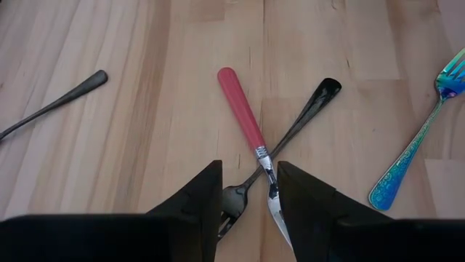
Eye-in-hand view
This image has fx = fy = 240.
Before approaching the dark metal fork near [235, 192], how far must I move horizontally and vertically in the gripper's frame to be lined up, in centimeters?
left by 1.0 cm / down by 6.1 cm
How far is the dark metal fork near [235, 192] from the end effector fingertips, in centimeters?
approximately 9.7 cm
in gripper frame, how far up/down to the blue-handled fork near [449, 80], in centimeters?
up by 2.7 cm
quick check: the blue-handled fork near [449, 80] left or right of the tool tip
right
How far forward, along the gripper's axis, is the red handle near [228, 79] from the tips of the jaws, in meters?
approximately 0.154 m
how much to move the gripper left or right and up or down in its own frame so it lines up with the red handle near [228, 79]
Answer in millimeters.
left by 17 mm / up by 24 mm
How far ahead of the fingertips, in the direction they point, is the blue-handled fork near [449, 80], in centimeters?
approximately 12.5 cm
